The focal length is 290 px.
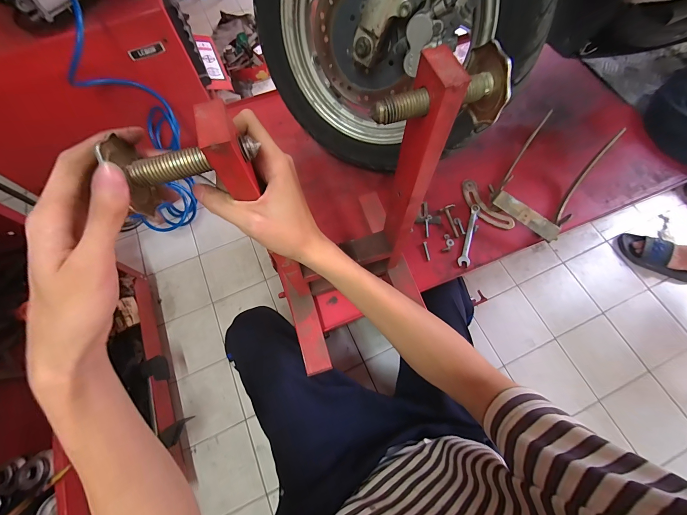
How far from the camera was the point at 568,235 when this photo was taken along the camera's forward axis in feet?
3.732

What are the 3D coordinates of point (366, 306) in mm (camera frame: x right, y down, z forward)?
(25, 52, 307)

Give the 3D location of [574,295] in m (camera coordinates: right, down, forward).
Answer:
(0.825, 0.135, 1.036)

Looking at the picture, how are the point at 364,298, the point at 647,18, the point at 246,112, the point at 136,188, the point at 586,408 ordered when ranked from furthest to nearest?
the point at 586,408
the point at 647,18
the point at 364,298
the point at 246,112
the point at 136,188

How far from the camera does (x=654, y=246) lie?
1.051 meters

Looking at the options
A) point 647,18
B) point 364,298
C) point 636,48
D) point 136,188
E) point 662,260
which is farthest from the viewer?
point 662,260

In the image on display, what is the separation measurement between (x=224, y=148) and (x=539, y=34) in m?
0.442

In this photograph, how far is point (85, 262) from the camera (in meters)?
0.168

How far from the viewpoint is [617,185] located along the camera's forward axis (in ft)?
1.998

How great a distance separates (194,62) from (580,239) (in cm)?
157.0

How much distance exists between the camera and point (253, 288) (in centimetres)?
106.7

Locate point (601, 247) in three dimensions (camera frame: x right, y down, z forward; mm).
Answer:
(996, -38, 1122)

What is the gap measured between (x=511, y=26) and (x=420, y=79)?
0.277m

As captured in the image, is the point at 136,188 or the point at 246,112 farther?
the point at 246,112

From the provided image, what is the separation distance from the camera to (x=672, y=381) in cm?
93.1

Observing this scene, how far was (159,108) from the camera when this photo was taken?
1.010 meters

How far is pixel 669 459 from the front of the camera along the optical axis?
2.777ft

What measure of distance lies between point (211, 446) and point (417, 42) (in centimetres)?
109.9

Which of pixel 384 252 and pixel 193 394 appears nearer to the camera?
pixel 384 252

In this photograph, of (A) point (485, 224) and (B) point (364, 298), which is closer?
(B) point (364, 298)

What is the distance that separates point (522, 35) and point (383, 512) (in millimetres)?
645

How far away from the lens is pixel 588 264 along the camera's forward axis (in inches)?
42.87

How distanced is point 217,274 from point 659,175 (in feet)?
4.145
